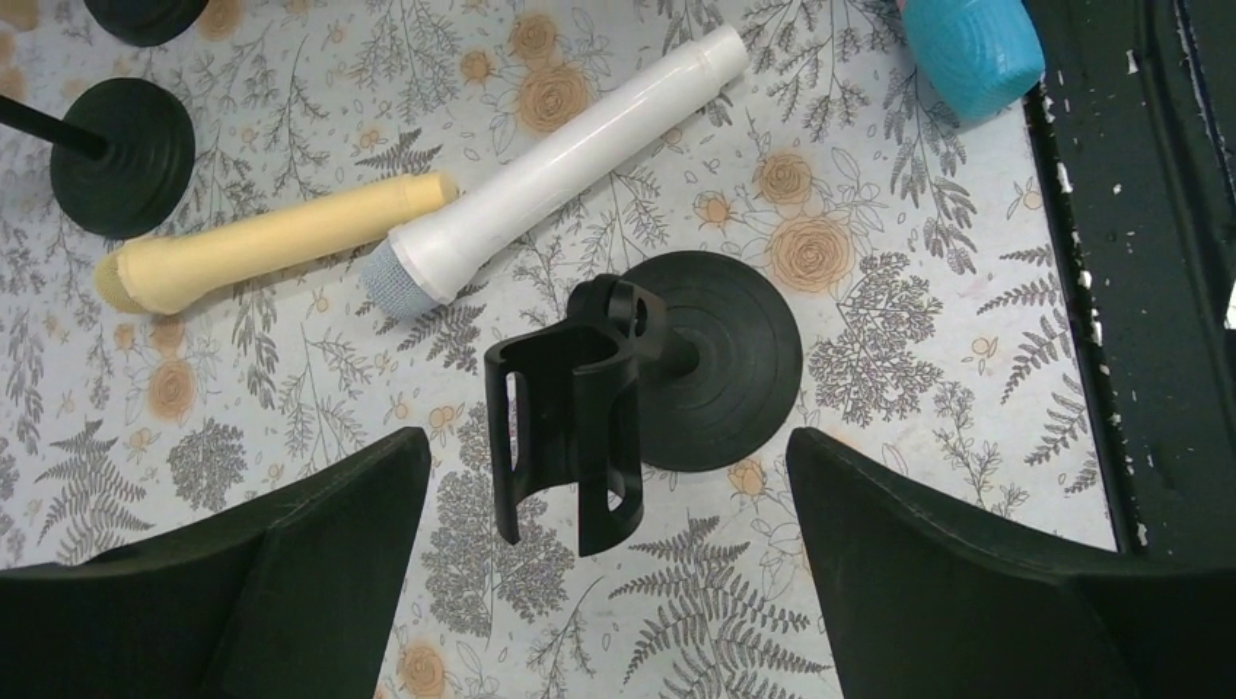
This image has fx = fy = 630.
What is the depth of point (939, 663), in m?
0.082
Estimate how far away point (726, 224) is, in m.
0.328
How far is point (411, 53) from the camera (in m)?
0.388
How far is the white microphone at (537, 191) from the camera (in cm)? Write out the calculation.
Actual size ~ 23.2 cm
Opposite edges: (371, 298), (748, 57)
Size in the image = sqrt((748 - 371)**2 + (298 - 57)**2) = 447 px
Distance from the camera = focal length * actual size / size in the image = 630 * 23.2 / 447 = 32.7 cm
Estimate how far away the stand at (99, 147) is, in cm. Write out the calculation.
Actual size ~ 10.7 cm
Opposite edges: (90, 88), (114, 238)
Size in the image = sqrt((114 - 90)**2 + (238 - 88)**2) = 152 px
Distance from the camera = focal length * actual size / size in the image = 630 * 10.7 / 152 = 44.3 cm
